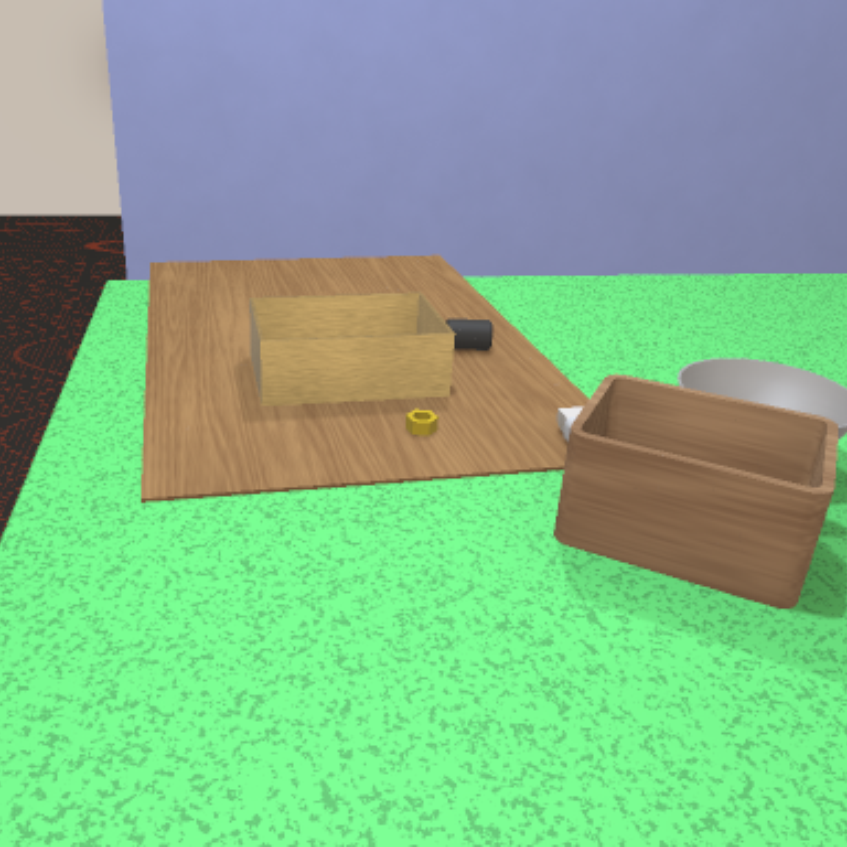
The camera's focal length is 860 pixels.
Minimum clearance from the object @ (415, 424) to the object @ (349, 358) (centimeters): 3.9 centimetres
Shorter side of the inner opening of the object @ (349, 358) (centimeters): 9.0 centimetres
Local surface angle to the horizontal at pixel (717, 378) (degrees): 62°
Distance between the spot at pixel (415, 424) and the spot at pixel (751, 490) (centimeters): 22.6 centimetres
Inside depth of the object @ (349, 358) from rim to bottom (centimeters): 4.7 centimetres
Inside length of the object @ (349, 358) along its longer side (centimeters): 13.5 centimetres
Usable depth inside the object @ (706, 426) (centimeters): 6.2 centimetres
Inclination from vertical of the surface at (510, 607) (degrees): 90°
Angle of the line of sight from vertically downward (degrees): 64°
